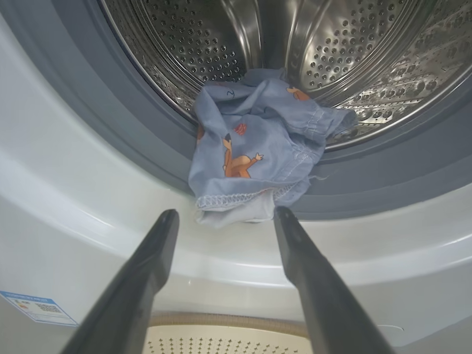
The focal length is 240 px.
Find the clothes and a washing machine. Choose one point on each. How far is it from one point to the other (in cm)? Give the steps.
Clothes: pixel (253, 147), depth ~ 17.4 cm
Washing machine: pixel (41, 162), depth ~ 14.7 cm
Difference across the image ~ 13.5 cm
Depth difference = 17.4 - 14.7 = 2.7 cm
Straight-line distance = sqrt(difference across the image**2 + depth difference**2) = sqrt(13.5**2 + 2.7**2) = 13.8 cm
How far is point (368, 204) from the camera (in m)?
0.164
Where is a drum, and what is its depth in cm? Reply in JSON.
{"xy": [360, 49], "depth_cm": 40.6}
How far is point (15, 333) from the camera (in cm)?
31.8
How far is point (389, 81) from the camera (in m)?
0.379
